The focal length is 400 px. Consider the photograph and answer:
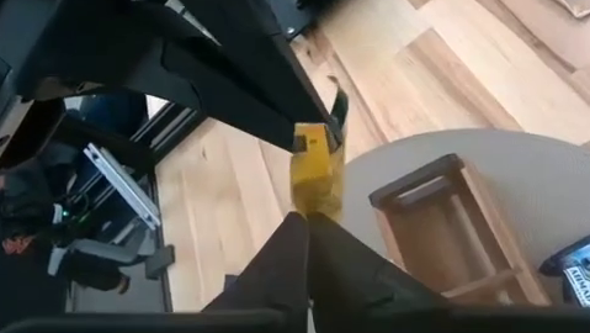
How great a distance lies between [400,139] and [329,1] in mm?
205

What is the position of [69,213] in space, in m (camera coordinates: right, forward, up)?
(-0.414, 0.706, -0.087)

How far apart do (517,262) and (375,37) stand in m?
0.278

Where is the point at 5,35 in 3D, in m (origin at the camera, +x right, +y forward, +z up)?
(-0.069, 0.090, 0.031)

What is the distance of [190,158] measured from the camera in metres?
0.574

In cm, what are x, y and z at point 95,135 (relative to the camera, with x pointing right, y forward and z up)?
(-28.2, 54.6, 4.4)

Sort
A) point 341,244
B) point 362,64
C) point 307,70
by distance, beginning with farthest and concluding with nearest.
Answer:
point 307,70
point 362,64
point 341,244

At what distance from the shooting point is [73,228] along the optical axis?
700 millimetres

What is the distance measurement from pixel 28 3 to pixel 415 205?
0.293 m

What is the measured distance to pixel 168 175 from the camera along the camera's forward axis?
596 mm

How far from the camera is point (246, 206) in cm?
47.3

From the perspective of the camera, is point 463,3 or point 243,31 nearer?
point 243,31

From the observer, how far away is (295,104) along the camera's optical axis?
0.103m

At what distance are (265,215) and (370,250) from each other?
14.73 inches

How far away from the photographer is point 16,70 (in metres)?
0.089

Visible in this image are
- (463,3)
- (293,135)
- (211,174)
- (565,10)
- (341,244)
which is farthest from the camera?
(211,174)

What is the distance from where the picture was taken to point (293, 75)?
10.0 cm

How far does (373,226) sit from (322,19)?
10.86 inches

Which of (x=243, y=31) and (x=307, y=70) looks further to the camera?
(x=307, y=70)

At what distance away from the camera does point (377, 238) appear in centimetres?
36.0

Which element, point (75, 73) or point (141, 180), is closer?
point (75, 73)

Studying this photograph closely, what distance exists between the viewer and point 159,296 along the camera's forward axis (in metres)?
0.517

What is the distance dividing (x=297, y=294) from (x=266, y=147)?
1.397 ft
